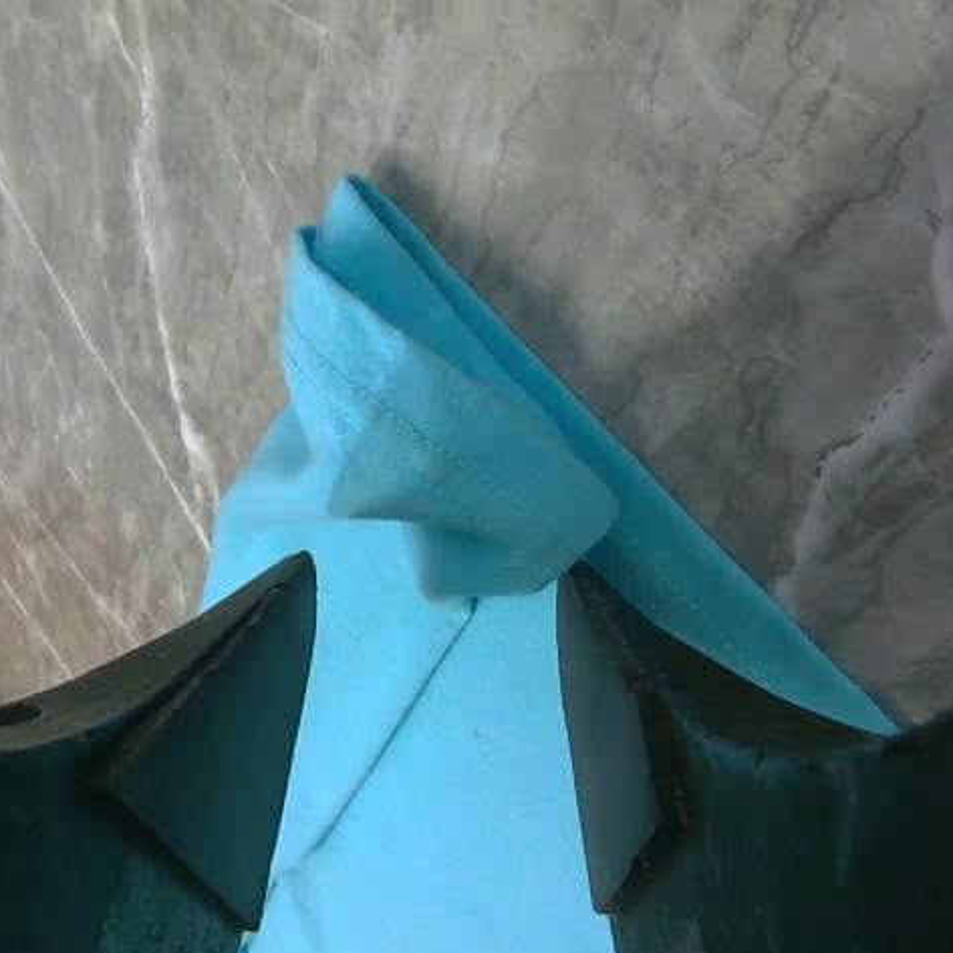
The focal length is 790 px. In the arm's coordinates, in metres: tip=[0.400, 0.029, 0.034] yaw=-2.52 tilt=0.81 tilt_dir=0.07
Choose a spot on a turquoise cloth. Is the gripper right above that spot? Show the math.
Turquoise cloth: at (442, 478)
Going straight down, the gripper lands at: (466, 556)
Offset right in the image ≈ -0.003 m
Offset up in the image ≈ 0.017 m
Image right, in the arm's axes = (cos(yaw), sin(yaw)) = (cos(-2.52), sin(-2.52)) = (-0.813, -0.582)
Image up, in the arm's axes = (-sin(yaw), cos(yaw)) = (0.582, -0.813)
Move = offset right × image right + offset up × image up = -0.003 × (-0.813, -0.582) + 0.017 × (0.582, -0.813) = (0.012, -0.012) m
Target = tip + move = (0.400, 0.029) + (0.012, -0.012) = (0.412, 0.017) m
Distance to move = √(0.012² + (-0.012)²) = 0.017 m
Lined up (within 0.02 m)? 0.017 < 0.02, so yes
